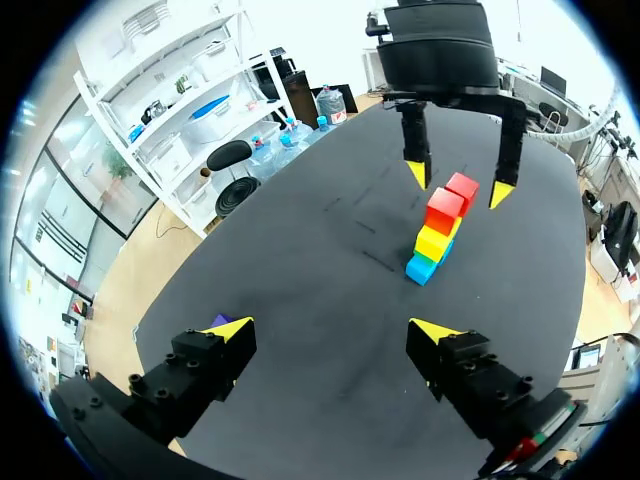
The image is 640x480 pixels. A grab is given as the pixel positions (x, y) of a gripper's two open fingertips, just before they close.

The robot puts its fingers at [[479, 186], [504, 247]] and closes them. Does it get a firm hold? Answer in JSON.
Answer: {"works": false, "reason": "misses"}

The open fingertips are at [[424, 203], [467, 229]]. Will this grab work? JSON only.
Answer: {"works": true}

